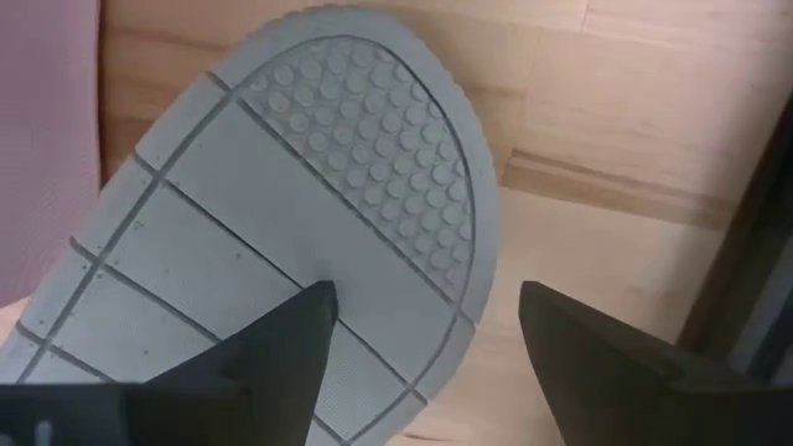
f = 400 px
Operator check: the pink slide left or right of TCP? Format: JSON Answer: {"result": "left"}
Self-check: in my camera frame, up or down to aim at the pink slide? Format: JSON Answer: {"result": "up"}
